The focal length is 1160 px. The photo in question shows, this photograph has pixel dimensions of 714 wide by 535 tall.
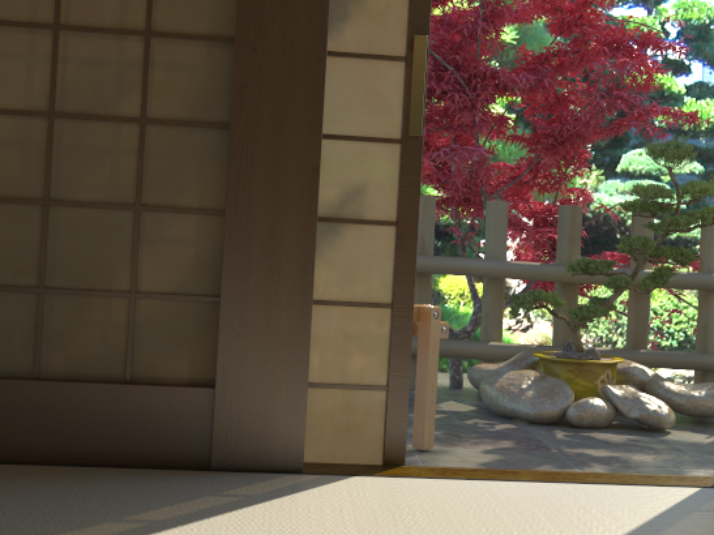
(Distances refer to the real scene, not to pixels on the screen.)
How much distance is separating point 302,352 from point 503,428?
1.88 metres

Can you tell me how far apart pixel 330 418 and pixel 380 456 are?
0.63ft

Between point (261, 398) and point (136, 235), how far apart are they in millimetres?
589

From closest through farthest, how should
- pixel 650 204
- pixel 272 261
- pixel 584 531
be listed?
pixel 584 531, pixel 272 261, pixel 650 204

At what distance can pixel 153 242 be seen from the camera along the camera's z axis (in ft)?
11.0

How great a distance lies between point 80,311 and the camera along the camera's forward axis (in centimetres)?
335

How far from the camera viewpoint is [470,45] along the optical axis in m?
6.45

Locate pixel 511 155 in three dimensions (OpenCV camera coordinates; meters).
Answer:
(1.31, -0.95, 9.80)

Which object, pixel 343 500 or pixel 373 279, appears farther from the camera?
pixel 373 279

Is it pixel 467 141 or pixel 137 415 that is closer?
pixel 137 415

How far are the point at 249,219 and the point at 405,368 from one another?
670mm

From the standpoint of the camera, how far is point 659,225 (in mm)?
5389

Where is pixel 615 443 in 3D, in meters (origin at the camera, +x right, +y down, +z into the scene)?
(1.06, 0.72, 4.72)

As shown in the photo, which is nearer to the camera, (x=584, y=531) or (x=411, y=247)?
(x=584, y=531)

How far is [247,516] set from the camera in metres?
2.76

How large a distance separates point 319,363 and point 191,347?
0.39m

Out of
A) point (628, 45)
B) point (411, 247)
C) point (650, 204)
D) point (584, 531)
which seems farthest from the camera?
point (628, 45)

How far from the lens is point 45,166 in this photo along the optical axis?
3.33 metres

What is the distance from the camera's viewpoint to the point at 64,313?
3345mm

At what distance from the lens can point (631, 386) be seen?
5243 millimetres

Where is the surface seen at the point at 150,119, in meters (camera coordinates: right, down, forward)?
(-0.59, -0.42, 3.34)

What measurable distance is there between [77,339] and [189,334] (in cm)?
32

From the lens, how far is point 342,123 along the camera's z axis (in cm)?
349
